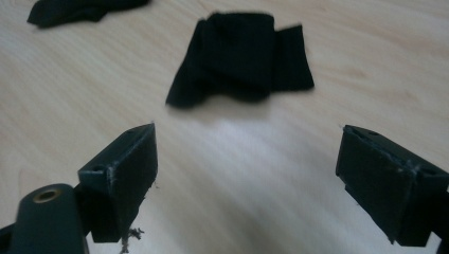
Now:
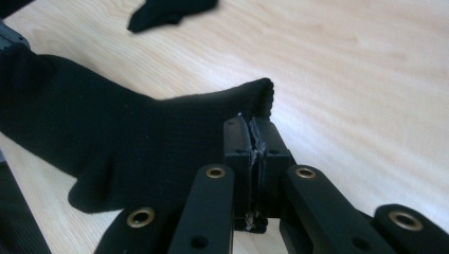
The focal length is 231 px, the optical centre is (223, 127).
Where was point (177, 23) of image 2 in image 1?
[97, 20]
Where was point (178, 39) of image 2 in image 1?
[93, 39]
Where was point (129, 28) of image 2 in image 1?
[30, 21]
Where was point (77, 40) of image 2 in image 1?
out of view
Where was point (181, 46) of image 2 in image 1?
[95, 48]
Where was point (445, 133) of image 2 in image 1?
hidden
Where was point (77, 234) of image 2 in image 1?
out of view
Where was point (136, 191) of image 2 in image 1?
out of view
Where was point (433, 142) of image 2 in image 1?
hidden
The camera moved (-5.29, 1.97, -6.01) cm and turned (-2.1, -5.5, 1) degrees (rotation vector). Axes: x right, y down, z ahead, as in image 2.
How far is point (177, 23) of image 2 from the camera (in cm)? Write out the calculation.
Match in image 1: (97, 20)
Lens distortion: small
Corrected for the turn = (97, 20) rotated by (2.1, 5.5, -1) degrees = (121, 17)
Parallax in x = 121 - 177 = -56 px
Pixels from centre = 121 - 223 = -102 px
Depth = (focal length * move right - pixels from centre * move ahead) / parallax = (231 * (-5.29) - (-102) * (-6.01)) / (-56) = (-1221.99 - 613.02) / (-56) = -1835.01 / (-56) = 32.8 cm
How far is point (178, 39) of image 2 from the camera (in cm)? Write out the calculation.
Match in image 1: (93, 39)
Lens distortion: small
Corrected for the turn = (93, 39) rotated by (2.1, 5.5, -1) degrees = (118, 36)
Parallax in x = 118 - 178 = -60 px
Pixels from centre = 118 - 223 = -105 px
Depth = (focal length * move right - pixels from centre * move ahead) / parallax = (231 * (-5.29) - (-105) * (-6.01)) / (-60) = (-1221.99 - 631.05) / (-60) = -1853.04 / (-60) = 30.9 cm
